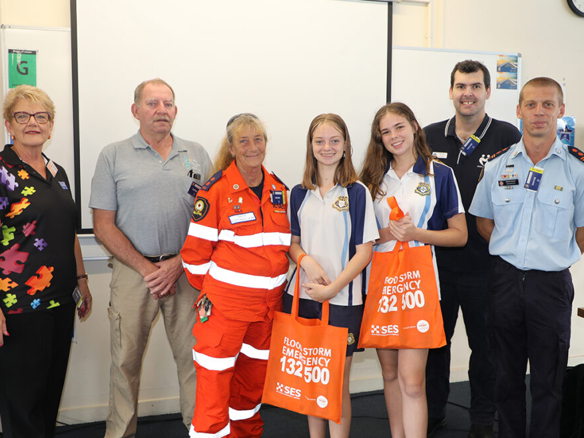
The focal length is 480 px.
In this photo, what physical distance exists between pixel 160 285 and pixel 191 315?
0.90 feet

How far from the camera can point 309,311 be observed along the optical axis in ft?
7.20

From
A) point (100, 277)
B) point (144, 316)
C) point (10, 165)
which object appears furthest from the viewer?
point (100, 277)

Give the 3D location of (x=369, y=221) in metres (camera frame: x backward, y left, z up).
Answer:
(-2.15, -0.35, -0.01)

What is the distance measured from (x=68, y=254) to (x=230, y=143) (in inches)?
36.8

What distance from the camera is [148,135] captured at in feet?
8.37

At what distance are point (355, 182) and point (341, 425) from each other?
3.67 feet

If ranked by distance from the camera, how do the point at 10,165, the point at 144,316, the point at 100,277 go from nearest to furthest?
1. the point at 10,165
2. the point at 144,316
3. the point at 100,277

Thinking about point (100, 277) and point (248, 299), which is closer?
point (248, 299)

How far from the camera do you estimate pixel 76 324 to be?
122 inches

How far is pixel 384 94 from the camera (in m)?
3.50

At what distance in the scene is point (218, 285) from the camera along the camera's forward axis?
7.44 feet

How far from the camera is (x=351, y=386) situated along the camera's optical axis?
3534 mm

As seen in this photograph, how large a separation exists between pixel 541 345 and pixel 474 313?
23.4 inches

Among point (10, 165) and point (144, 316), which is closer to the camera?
point (10, 165)

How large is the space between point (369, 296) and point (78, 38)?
2.36 meters

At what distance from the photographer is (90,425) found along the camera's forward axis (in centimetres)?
306

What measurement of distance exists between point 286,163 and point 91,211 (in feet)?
4.39

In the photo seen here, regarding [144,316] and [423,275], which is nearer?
[423,275]

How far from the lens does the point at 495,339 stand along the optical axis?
7.64ft

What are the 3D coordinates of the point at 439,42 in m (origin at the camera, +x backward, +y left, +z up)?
(-3.55, -1.09, 1.31)

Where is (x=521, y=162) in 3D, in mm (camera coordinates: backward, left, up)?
(-2278, -1093, 268)

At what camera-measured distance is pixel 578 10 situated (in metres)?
3.78
